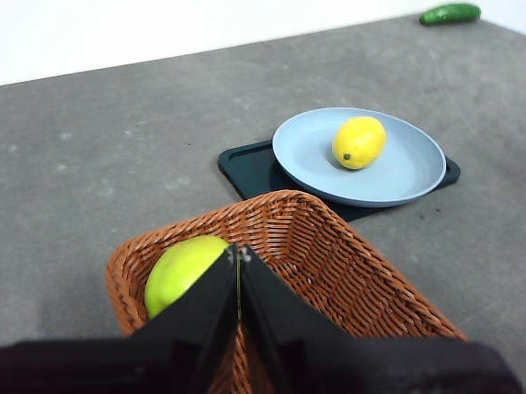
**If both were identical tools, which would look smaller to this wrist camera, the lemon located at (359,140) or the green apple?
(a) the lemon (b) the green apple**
a

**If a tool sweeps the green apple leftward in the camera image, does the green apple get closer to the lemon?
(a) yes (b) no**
b

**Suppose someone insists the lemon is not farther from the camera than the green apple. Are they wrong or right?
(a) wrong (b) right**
a

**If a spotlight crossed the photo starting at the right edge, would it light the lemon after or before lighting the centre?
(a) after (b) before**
b

